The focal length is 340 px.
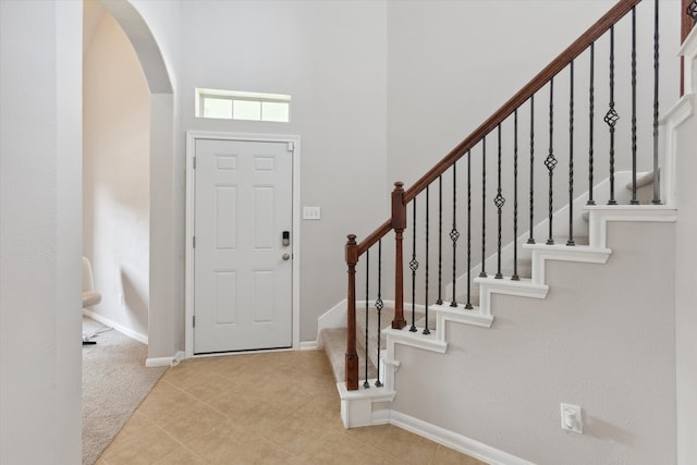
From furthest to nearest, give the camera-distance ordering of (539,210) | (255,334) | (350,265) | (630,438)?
(255,334) → (539,210) → (350,265) → (630,438)

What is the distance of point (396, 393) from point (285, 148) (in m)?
2.35

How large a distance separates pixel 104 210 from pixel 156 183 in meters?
1.57

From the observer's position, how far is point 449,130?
310 cm

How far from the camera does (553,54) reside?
2.72 metres

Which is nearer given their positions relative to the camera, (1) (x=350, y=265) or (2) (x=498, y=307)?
(2) (x=498, y=307)

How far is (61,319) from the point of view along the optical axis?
142cm

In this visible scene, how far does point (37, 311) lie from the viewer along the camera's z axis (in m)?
1.32

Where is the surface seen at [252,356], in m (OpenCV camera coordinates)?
(-0.90, 1.16, 3.15)

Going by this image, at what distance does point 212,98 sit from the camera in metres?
3.29

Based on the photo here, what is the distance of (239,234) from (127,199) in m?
1.46

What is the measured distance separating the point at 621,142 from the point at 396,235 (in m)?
1.91

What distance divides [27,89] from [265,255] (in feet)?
7.09

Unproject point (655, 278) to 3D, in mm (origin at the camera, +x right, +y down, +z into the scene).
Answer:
(1261, 188, 1392)

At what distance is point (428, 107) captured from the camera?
10.5 ft

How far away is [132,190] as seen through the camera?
11.8 feet

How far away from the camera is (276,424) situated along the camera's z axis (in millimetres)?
2119

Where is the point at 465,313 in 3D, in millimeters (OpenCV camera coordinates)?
(632, 435, 1827)

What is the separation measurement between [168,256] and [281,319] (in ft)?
3.84

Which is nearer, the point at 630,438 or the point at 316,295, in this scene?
the point at 630,438

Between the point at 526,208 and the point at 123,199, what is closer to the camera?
the point at 526,208

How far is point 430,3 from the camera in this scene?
10.5 ft

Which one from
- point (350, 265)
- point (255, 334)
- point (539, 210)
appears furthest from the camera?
point (255, 334)
